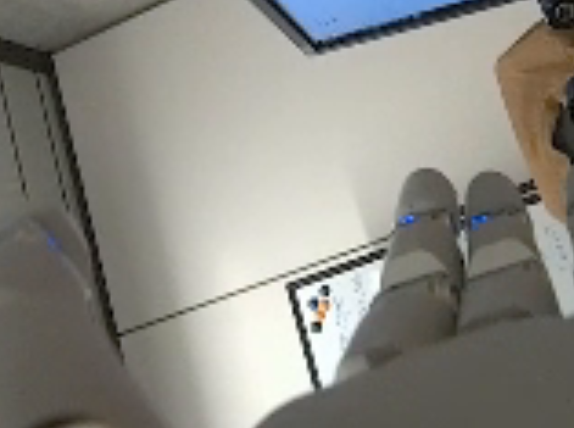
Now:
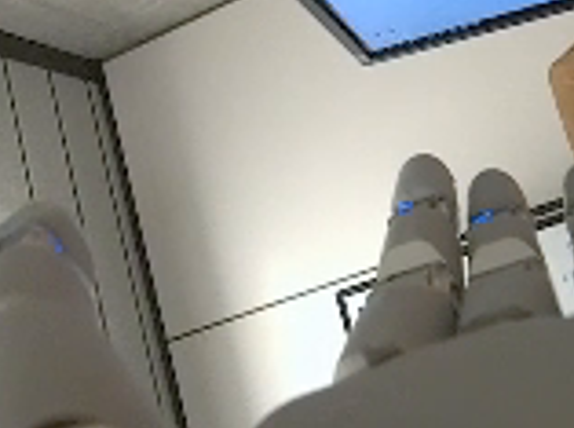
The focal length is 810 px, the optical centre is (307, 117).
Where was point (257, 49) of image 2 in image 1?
[207, 42]
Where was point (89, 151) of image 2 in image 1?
[37, 143]
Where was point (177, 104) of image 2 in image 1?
[127, 97]
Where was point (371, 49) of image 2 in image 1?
[315, 40]
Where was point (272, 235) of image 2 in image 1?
[222, 228]
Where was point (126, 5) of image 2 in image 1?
out of view
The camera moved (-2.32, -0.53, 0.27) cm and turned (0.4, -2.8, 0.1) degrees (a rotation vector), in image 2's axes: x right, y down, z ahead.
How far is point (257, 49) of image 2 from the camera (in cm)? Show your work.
Match in image 1: (207, 42)
Lens distortion: small, but non-square pixels can throw off triangulation
Depth by eye ≈ 249.7 cm
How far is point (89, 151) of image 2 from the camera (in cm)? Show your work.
Match in image 1: (37, 143)
Lens distortion: small
With the camera's turn undone = (37, 143) rotated by (-0.4, 2.8, -0.1) degrees = (80, 149)
Parallax in x = 80 − 89 = -9 px, too small to triangulate
Depth by eye ≈ 243.9 cm
